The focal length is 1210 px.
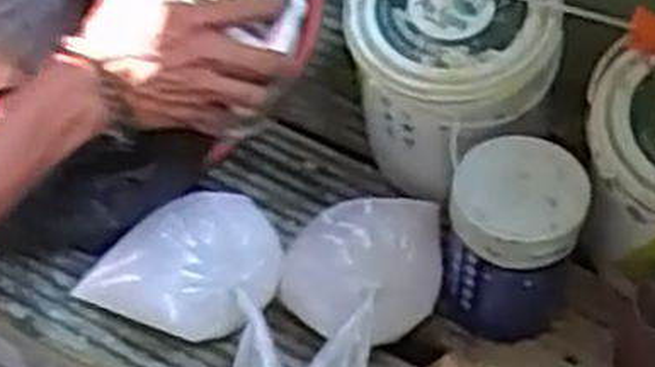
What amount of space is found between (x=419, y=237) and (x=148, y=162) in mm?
237

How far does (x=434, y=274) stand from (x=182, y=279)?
0.691 feet

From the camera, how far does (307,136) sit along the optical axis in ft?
3.869

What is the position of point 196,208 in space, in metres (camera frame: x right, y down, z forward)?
(-0.107, 0.020, 1.000)

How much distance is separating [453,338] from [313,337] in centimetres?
12.3

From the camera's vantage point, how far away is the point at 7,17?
3.541ft

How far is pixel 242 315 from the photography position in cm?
100.1

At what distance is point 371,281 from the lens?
979 mm

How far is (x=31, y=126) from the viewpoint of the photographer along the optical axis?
0.759 m

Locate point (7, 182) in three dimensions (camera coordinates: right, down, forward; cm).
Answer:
(-19.7, 0.0, 75.4)

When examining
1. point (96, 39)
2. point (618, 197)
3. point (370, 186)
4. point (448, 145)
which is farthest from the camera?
point (370, 186)

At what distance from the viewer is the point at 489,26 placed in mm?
987

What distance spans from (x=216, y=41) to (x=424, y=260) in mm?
304

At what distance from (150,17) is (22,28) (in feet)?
1.034

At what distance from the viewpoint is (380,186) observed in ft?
3.738

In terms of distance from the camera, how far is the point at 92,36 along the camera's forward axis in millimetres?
807

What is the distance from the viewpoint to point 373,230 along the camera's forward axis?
100.3cm

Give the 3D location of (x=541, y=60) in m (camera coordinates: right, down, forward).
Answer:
(0.176, -0.101, 0.994)

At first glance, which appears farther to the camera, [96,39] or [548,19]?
[548,19]

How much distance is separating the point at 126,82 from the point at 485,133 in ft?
1.091

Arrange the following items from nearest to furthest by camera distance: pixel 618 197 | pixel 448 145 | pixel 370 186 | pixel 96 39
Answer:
pixel 96 39 → pixel 618 197 → pixel 448 145 → pixel 370 186

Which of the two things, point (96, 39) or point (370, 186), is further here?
point (370, 186)

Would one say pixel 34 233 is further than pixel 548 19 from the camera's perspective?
Yes
